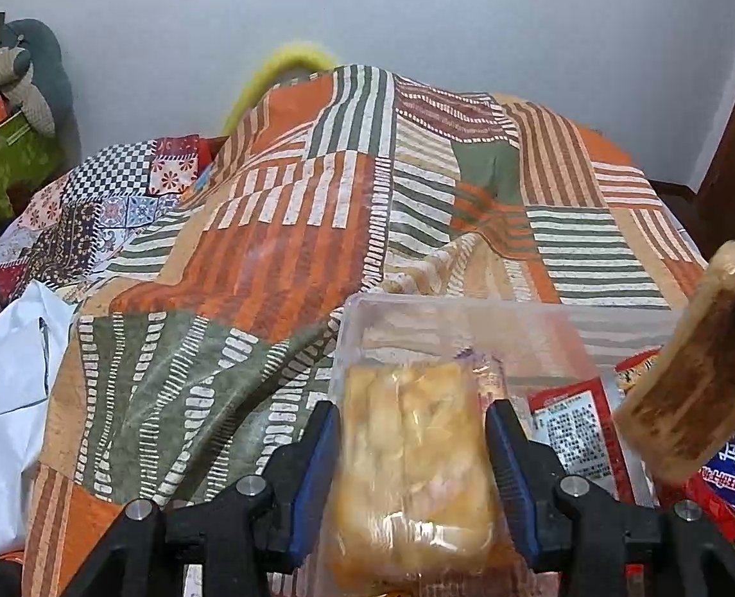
> How do the spot at column 302, row 217 and the spot at column 725, row 405 compare, which is closer to the camera?
the spot at column 725, row 405
> How do the spot at column 371, row 388 and the spot at column 332, row 87 compare, which is closer to the camera?
the spot at column 371, row 388
> How do the spot at column 265, row 567 and the spot at column 234, row 196 compare, which is closer to the camera?
the spot at column 265, row 567
> What is the true 3D distance from the spot at column 725, row 405 to the spot at column 302, row 217?
35.1 centimeters
